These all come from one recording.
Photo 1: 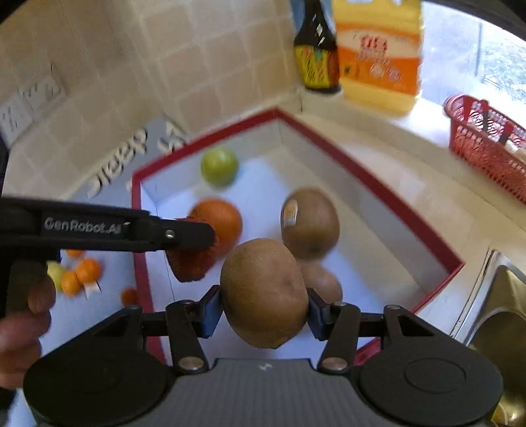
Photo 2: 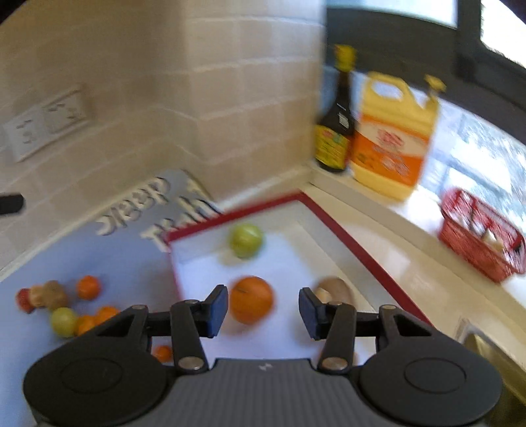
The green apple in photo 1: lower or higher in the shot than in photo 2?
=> higher
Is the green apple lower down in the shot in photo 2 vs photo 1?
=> yes
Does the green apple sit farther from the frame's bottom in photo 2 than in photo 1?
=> no
